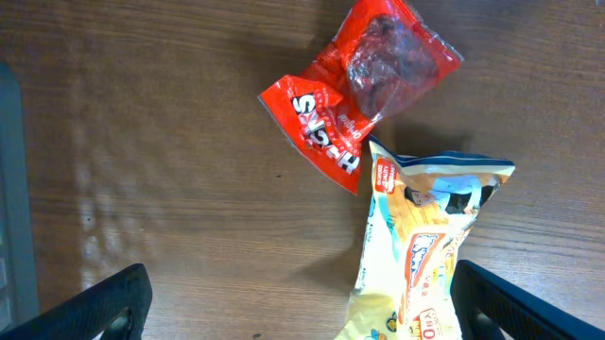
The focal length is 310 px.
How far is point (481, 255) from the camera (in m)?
0.318
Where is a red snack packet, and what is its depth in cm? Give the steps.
Pixel: (385, 60)
Opposite edges: (300, 152), (422, 24)
Apparent size = sqrt((422 - 300)**2 + (152 - 24)**2) = 177 px
Physical size ~ 14.0 cm
Depth = focal length * physical size / apparent size = 310 * 14.0 / 177 = 24.5 cm
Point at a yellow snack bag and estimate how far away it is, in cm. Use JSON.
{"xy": [433, 189], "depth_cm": 24.6}
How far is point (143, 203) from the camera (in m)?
0.297
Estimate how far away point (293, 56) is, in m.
0.275
